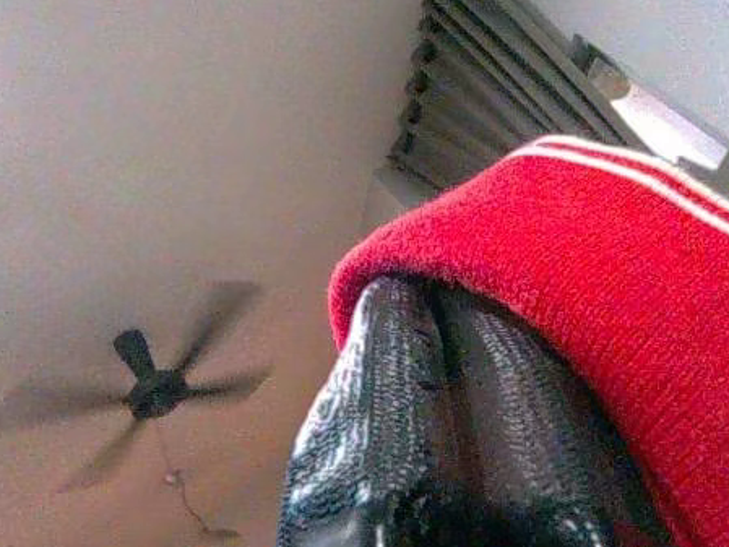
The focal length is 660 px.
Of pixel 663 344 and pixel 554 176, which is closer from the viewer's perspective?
pixel 663 344

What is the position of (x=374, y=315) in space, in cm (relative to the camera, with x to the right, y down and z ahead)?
(0.1, 0.5, 8.1)

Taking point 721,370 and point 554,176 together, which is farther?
point 554,176

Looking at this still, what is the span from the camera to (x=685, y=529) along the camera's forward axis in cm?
6.5

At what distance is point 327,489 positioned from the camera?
0.203 feet

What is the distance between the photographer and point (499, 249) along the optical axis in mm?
82

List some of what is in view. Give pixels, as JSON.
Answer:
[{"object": "ceiling fan", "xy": [155, 395]}]

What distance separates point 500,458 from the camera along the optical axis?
6.5 centimetres

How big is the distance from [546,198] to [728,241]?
0.023m

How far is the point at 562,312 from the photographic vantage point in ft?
0.241

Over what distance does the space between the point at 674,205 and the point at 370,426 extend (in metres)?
0.051

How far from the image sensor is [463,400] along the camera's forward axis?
0.238 feet

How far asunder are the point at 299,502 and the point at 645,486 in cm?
3.4

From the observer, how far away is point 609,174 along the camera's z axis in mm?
92

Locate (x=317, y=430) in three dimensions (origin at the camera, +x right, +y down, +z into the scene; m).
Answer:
(-0.005, 0.016, 0.069)

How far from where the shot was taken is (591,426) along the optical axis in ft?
0.223
